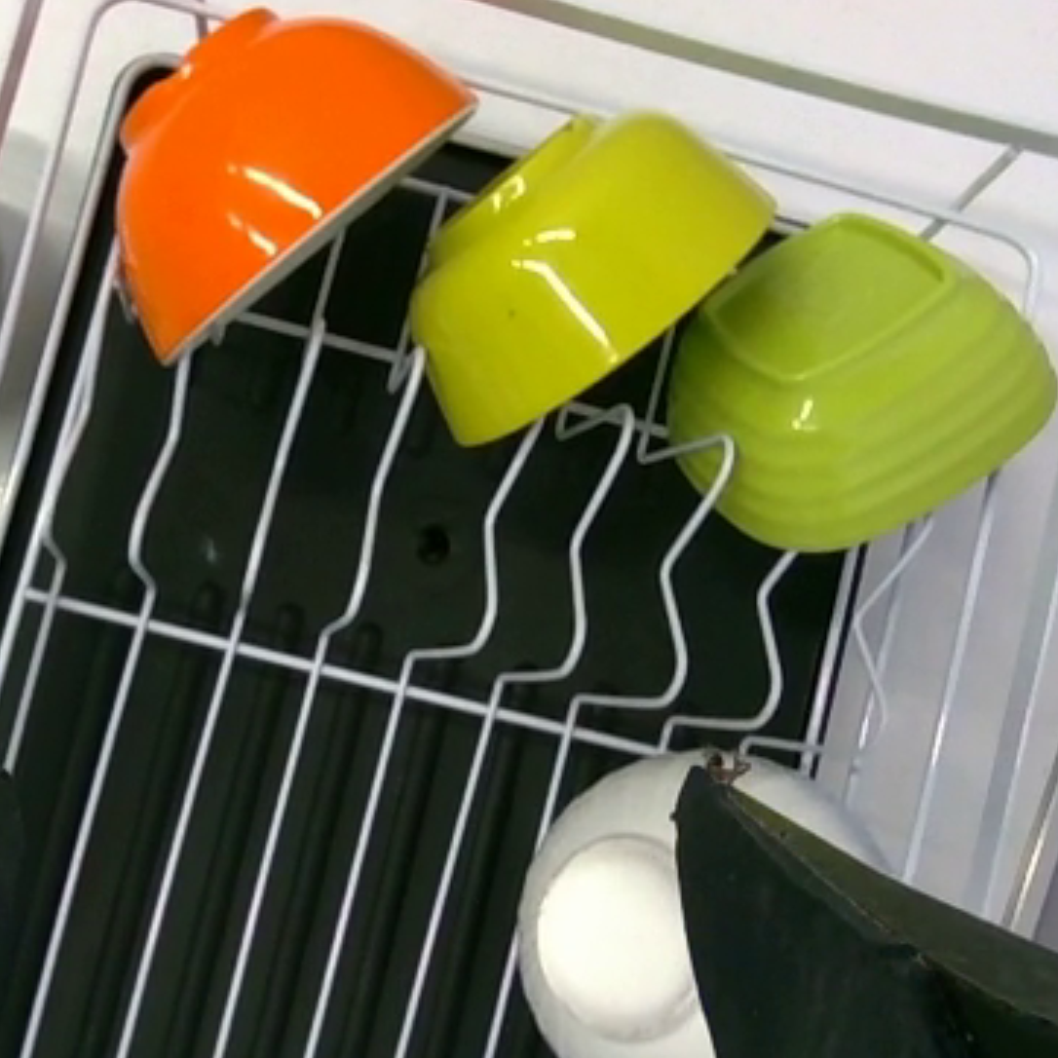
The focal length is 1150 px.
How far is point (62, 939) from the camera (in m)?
0.379
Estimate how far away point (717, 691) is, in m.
0.403
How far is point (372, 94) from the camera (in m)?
0.289
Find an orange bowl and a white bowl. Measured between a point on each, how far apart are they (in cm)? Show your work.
Orange bowl: pixel (290, 153), depth ≈ 28.4 cm
White bowl: pixel (623, 945), depth ≈ 30.6 cm
Difference in the image plane ≈ 22.0 cm
Depth difference = 30.6 − 28.4 = 2.2 cm
Total distance = √(difference in the image plane² + depth difference²) = √(22.0² + 2.2²) = 22.1 cm
